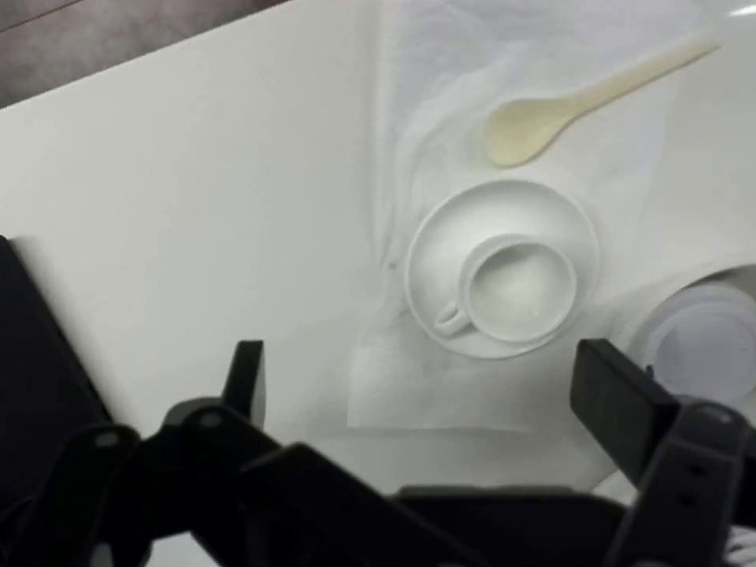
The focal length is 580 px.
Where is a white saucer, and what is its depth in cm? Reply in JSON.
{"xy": [510, 205], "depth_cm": 34.8}
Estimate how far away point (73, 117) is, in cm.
34.8
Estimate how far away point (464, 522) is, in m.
0.089
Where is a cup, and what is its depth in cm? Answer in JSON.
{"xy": [514, 302], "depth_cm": 36.9}
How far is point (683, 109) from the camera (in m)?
0.338
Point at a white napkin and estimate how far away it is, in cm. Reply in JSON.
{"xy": [476, 53], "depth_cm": 33.0}
